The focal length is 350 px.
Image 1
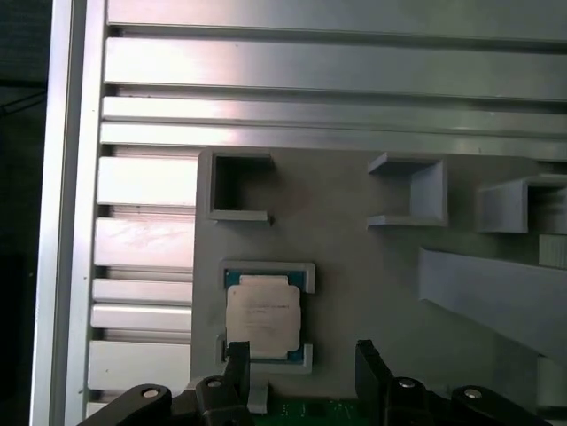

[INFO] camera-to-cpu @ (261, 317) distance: 20.4 centimeters
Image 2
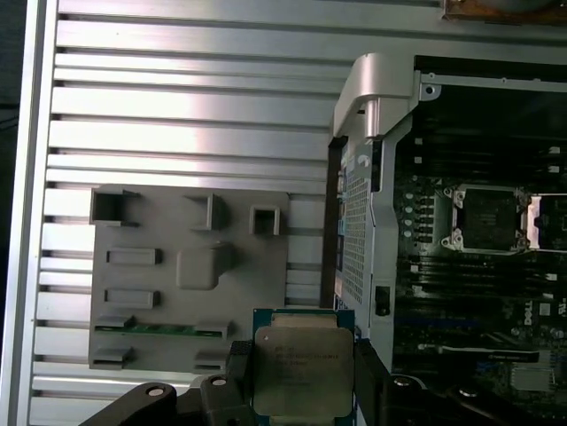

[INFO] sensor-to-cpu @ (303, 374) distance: 14.9 centimeters
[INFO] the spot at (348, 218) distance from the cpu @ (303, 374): 20.3 centimeters
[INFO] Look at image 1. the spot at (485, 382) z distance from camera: 21.8 centimeters
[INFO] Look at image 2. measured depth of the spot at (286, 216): 40.2 centimeters
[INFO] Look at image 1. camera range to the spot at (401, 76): 23.0 centimeters
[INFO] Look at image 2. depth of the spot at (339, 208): 38.1 centimeters
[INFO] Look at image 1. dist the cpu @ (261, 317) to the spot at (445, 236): 12.4 centimeters
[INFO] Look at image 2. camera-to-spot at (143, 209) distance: 39.8 centimeters
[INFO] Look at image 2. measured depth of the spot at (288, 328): 15.0 centimeters
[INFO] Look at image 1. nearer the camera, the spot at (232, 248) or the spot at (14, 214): The spot at (232, 248)
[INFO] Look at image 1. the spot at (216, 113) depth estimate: 23.0 centimeters
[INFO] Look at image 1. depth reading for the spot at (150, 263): 22.7 centimeters
